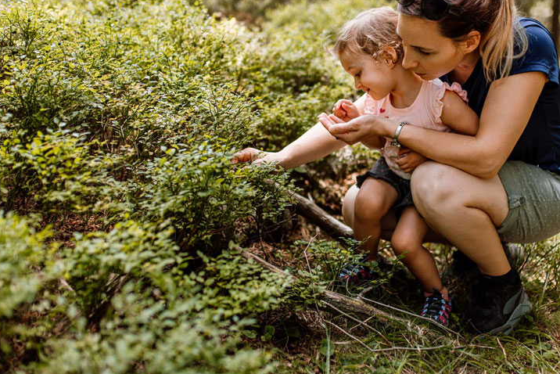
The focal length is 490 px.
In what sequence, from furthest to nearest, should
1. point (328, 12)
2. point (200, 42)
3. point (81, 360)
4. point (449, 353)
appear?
point (328, 12) → point (200, 42) → point (449, 353) → point (81, 360)

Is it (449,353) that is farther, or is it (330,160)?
(330,160)

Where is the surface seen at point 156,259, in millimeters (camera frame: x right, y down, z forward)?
(-407, 240, 1689)

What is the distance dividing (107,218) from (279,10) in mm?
5726

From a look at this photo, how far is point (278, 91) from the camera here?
4.07 m

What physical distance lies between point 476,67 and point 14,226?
7.28 feet

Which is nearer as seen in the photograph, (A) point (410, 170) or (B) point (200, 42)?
(A) point (410, 170)

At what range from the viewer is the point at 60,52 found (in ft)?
8.67

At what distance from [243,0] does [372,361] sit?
7.82m

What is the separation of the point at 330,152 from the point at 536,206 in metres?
1.15

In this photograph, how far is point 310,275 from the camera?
7.48 ft

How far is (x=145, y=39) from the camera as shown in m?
3.25

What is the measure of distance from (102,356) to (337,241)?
1773 millimetres

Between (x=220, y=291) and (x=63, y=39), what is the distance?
5.82 feet

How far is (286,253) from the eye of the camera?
3021 mm

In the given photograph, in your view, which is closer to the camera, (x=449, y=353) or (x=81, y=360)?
(x=81, y=360)

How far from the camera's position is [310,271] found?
2.39 metres

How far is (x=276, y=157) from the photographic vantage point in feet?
9.01

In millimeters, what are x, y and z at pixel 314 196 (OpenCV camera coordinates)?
(259, 72, 3703)

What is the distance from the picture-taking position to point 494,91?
2323mm

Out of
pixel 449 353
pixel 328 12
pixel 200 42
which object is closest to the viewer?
pixel 449 353

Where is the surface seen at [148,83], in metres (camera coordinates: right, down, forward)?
(-0.71, -0.57, 2.75)

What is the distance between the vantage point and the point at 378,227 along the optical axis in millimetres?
2747
